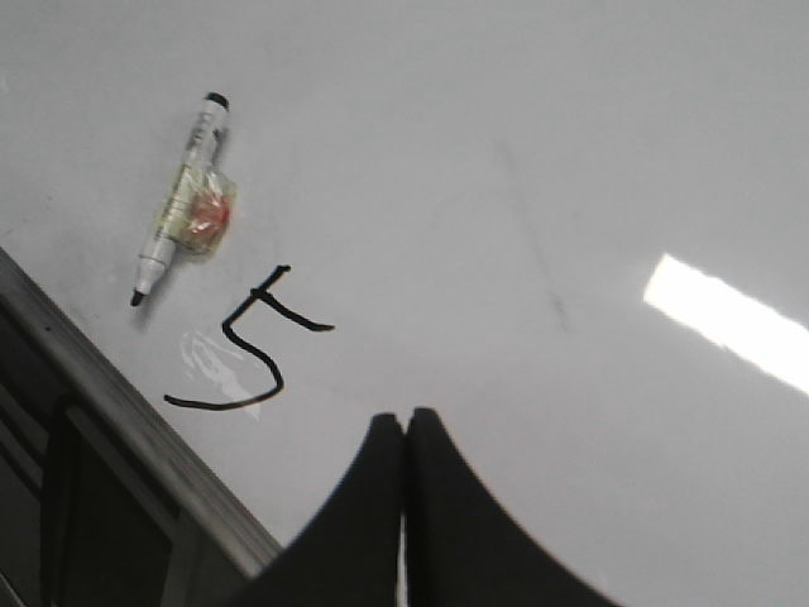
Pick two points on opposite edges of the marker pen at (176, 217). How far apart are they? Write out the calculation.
Actual size ~ 12.4 cm
Endpoints: (142, 298), (226, 100)
Size in the image = sqrt((226 - 142)**2 + (298 - 100)**2) = 215 px
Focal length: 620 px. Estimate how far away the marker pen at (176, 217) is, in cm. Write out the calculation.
Distance = focal length * actual size / size in the image = 620 * 12.4 / 215 = 35.8 cm
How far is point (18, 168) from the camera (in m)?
0.406
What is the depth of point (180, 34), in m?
0.418
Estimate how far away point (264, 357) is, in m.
0.309
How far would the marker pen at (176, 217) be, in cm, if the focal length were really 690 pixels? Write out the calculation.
Distance = focal length * actual size / size in the image = 690 * 12.4 / 215 = 39.8 cm
